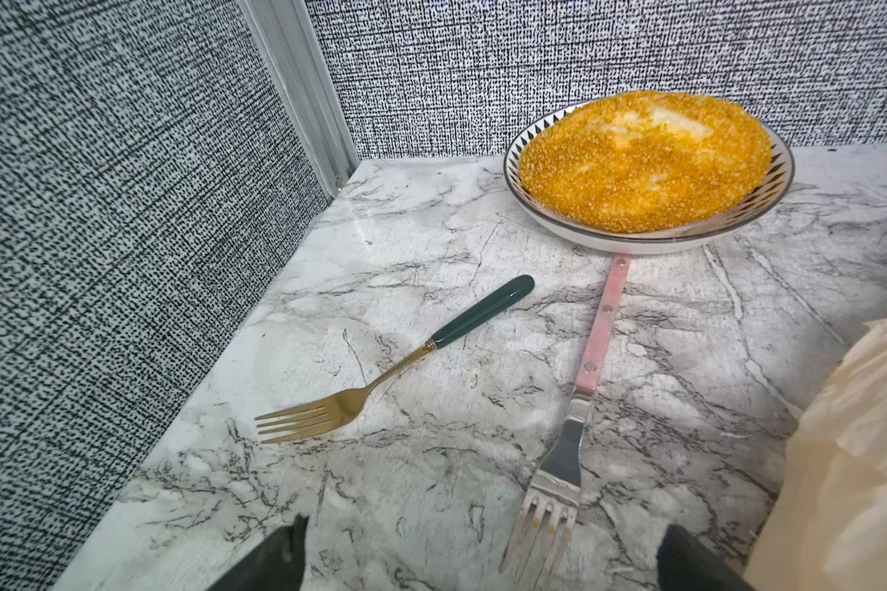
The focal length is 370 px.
[request] How far away along the pointing direction is the white slotted bowl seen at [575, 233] from the gripper fingertips? A rough figure will do.
[reply] 7 inches
[request] What's the left-right separation from the fingertips to the gold fork? A rough figure will do.
[reply] left: 4 inches
[request] how do i move the hand so it points straight at the white slotted bowl, left/right and up/down
A rough figure will do.
[reply] right: 3 inches / up: 1 inch
[request] gripper pushed 2 inches where it points... still short of the gold fork?
[reply] yes
